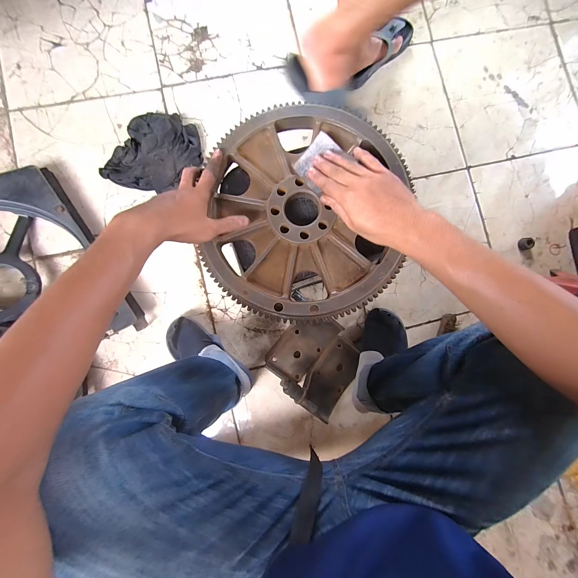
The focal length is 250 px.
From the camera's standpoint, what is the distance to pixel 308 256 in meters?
0.364

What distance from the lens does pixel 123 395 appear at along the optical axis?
0.276 m

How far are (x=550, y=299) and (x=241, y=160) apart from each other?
0.387 meters

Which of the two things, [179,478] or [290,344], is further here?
[290,344]

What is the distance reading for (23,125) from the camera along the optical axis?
2.162ft

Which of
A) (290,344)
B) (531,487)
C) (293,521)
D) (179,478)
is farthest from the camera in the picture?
(290,344)

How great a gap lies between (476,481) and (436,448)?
0.046 metres

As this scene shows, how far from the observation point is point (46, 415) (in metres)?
0.177

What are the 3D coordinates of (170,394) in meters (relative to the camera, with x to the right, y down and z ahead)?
(-0.147, 0.132, 0.315)

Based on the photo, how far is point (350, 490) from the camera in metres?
0.358

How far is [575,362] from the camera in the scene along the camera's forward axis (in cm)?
20.3

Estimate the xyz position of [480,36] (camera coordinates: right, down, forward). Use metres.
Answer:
(0.571, -0.753, 0.750)

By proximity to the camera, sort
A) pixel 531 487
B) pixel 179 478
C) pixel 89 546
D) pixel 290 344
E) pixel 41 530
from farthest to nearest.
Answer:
pixel 290 344
pixel 531 487
pixel 179 478
pixel 89 546
pixel 41 530

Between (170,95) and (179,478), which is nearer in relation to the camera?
(179,478)

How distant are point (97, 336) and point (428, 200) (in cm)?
79.4

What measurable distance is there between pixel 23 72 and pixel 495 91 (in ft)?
4.303

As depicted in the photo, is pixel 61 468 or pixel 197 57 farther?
pixel 197 57

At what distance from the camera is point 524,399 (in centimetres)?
25.7

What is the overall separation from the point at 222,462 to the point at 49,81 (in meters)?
1.016

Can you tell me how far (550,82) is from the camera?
0.746 meters

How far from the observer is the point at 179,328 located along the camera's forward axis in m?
0.610

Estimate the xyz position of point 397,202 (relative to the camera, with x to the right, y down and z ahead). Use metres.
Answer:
(0.123, -0.099, 0.287)

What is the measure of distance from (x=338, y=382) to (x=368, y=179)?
20.53 inches
